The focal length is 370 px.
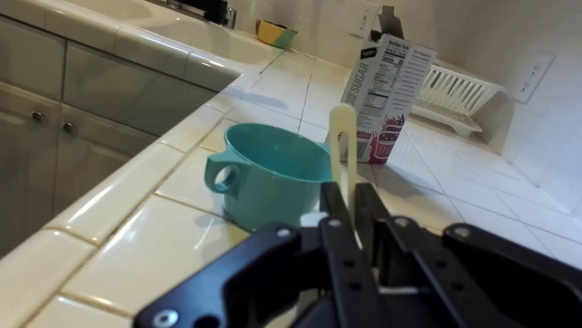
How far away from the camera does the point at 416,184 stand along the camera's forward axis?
510mm

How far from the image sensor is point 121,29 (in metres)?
0.749

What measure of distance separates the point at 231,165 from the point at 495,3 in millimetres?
1269

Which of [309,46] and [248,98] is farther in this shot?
[309,46]

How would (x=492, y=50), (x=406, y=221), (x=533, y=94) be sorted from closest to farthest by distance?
(x=406, y=221), (x=533, y=94), (x=492, y=50)

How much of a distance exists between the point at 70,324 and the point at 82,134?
0.787 meters

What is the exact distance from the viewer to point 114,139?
844 millimetres

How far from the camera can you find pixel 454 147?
797mm

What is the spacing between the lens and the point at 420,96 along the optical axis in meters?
1.002

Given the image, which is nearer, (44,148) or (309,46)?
(44,148)

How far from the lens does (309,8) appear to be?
1288mm

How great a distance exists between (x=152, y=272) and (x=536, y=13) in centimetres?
110.6

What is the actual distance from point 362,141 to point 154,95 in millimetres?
512

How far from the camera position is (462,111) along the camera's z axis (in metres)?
1.033

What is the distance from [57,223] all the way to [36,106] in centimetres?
75.8

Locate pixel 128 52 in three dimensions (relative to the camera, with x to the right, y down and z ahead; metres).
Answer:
(-0.341, -0.233, 0.759)

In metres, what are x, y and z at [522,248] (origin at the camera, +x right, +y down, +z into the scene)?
(0.070, 0.026, 0.113)

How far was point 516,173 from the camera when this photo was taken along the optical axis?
0.765m

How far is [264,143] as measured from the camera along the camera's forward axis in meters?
0.324

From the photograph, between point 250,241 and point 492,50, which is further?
point 492,50

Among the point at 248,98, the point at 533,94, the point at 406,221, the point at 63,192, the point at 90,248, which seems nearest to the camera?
the point at 406,221

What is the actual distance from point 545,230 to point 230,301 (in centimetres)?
56.8

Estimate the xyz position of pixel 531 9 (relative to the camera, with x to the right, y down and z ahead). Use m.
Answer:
(0.630, -0.405, 0.975)
